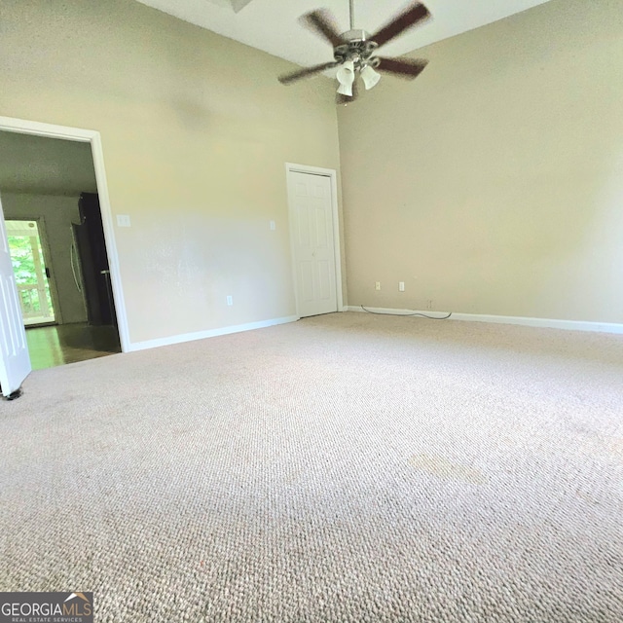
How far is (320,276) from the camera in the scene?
513 centimetres

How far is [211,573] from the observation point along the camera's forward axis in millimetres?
873

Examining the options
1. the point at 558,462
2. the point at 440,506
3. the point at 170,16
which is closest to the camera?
the point at 440,506

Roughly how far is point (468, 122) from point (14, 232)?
26.9 ft

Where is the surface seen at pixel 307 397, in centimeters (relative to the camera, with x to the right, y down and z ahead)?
(-3, 51, 202)

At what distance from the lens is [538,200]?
356 cm

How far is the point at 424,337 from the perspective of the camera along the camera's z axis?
342 centimetres

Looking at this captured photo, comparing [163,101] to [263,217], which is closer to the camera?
[163,101]

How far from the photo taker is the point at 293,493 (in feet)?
3.85

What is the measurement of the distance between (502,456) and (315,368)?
143 cm

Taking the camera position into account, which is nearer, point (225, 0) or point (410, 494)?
point (410, 494)

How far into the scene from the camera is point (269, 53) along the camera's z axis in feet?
13.7

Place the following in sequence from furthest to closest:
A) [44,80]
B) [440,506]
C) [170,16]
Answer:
[170,16] → [44,80] → [440,506]

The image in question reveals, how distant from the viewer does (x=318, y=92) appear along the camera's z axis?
478 centimetres

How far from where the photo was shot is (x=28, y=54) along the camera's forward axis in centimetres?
279

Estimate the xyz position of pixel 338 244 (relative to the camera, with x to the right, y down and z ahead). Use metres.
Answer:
(0.41, -1.03, 5.23)

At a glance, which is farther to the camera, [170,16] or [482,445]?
[170,16]

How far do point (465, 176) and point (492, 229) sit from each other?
701mm

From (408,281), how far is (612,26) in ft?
9.86

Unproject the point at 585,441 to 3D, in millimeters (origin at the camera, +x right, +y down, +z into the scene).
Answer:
(1138, 540, 1412)

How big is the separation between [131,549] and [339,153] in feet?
17.2

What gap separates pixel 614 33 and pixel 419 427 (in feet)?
13.0

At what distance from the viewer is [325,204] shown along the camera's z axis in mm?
5105
